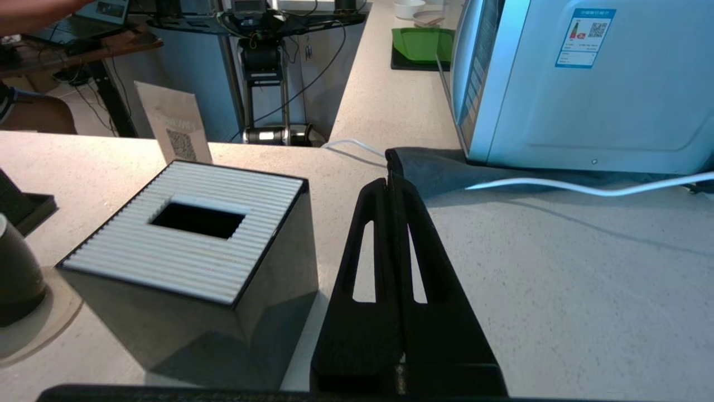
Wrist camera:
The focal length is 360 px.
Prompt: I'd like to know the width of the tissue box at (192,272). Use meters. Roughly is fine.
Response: I'd say 0.21 m.

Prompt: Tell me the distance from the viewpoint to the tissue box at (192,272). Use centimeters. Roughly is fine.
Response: I'd say 23 cm.

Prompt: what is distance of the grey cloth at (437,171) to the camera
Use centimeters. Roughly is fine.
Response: I'd say 50 cm.

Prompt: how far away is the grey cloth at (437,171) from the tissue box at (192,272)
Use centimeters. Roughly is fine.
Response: About 36 cm.

